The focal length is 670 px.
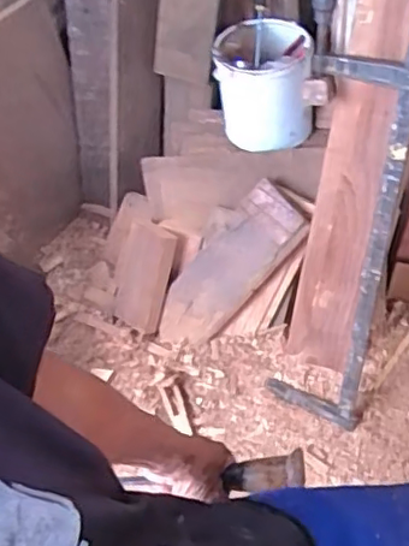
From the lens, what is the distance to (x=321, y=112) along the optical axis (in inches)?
50.59

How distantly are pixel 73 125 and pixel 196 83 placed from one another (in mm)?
355

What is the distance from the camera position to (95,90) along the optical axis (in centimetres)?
144.9

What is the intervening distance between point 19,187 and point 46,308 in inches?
40.38

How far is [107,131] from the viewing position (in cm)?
147.2

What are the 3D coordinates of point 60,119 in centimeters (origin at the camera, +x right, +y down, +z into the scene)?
(-30.4, -33.6, 150.3)

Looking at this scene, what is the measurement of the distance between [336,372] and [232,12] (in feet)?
2.353

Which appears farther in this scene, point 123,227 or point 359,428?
point 123,227

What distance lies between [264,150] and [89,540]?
1032 millimetres

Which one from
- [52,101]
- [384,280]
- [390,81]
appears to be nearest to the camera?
[390,81]

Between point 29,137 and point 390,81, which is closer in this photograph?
point 390,81

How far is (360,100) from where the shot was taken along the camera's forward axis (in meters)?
0.902

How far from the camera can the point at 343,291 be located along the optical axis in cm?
111.6

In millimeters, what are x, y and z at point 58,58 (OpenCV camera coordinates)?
(-297, -450, 1436)

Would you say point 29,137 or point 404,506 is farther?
point 29,137

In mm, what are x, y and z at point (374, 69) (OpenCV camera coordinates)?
(226, -271, 852)

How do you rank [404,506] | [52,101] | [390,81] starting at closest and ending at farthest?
[404,506], [390,81], [52,101]

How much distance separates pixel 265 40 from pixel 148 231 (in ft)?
1.428

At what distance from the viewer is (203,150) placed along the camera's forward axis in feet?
4.421

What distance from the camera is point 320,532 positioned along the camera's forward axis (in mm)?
569

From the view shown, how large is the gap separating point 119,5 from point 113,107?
0.678ft

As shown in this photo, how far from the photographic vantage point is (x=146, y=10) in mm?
1295

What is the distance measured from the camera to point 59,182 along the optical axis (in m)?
1.557
